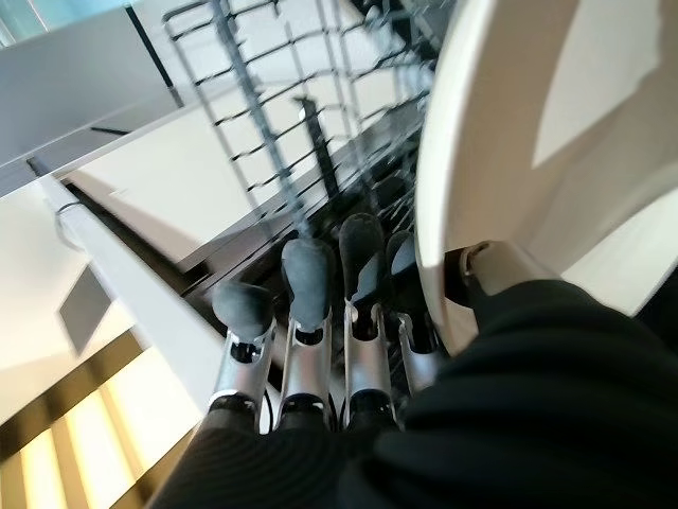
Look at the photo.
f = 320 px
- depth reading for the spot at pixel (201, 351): 229 mm
